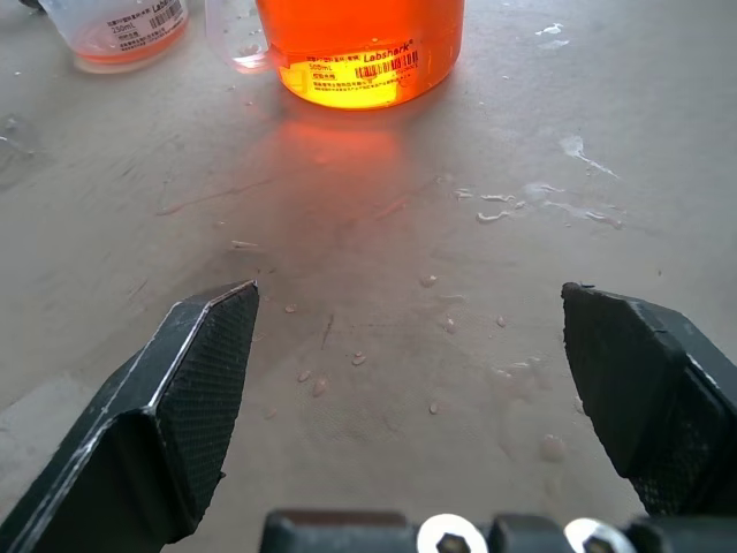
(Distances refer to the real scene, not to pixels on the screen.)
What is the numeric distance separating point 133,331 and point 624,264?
0.177 meters

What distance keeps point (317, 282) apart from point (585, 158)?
0.408 ft

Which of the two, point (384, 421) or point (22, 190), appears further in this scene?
point (22, 190)

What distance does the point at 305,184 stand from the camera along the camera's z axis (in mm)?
204

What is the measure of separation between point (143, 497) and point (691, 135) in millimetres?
235

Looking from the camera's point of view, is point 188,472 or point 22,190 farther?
point 22,190

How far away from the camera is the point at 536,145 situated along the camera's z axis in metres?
0.200

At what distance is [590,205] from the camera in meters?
0.176

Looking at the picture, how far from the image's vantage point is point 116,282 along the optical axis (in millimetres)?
183

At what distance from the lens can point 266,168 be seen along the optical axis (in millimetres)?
213

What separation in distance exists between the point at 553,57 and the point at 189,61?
211 millimetres

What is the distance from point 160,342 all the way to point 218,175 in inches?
6.28

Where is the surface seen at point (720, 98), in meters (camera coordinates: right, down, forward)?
(0.163, -0.083, 0.206)

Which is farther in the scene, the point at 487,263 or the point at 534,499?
the point at 487,263

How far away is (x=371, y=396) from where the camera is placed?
0.143 m

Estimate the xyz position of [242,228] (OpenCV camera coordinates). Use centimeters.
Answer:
(-4.9, -2.2, 19.3)

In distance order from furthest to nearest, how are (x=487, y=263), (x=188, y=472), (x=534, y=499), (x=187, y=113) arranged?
(x=187, y=113), (x=487, y=263), (x=534, y=499), (x=188, y=472)

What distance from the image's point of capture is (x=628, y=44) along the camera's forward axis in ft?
0.784

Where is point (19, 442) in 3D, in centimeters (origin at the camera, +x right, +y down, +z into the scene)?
(-11.0, 5.2, 15.0)

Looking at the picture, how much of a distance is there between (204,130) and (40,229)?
89mm

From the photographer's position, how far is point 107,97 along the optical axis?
0.268 meters

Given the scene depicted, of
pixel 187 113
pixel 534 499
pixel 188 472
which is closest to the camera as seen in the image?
pixel 188 472

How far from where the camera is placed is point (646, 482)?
0.234ft
